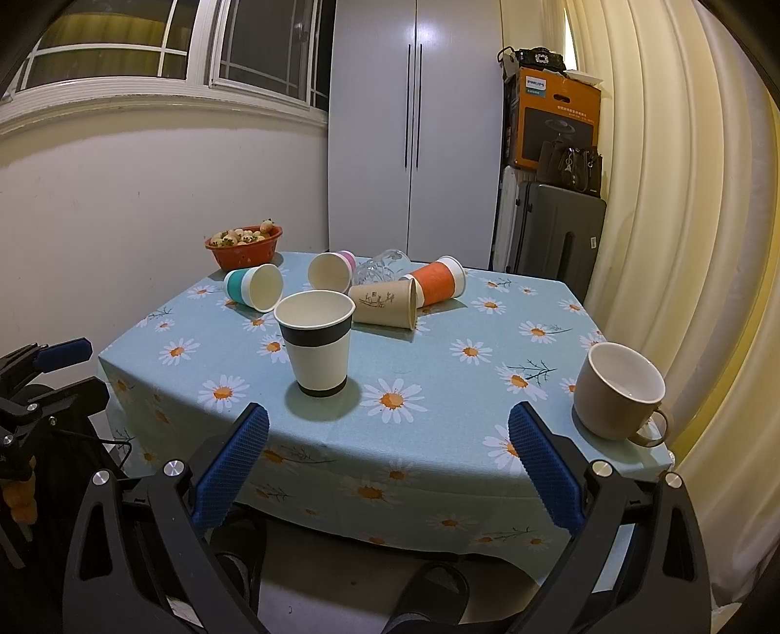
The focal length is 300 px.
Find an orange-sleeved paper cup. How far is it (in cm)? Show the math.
Pixel: (439, 280)
Endpoints: (430, 263), (445, 300)
Size in pixels = sqrt((445 - 430)**2 + (300 - 263)**2) = 40 px
Real size ~ 6.3 cm
Depth = focal length * real size / size in pixels = 300 * 6.3 / 40 = 47.2 cm
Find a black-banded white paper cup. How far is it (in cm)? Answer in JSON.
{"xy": [315, 335], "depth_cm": 25.4}
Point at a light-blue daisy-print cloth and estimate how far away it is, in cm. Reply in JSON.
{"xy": [407, 459], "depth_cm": 23.7}
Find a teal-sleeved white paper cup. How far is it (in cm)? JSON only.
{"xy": [256, 287], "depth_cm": 42.1}
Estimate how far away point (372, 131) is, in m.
1.477
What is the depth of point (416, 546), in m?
0.331
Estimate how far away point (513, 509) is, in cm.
23.5
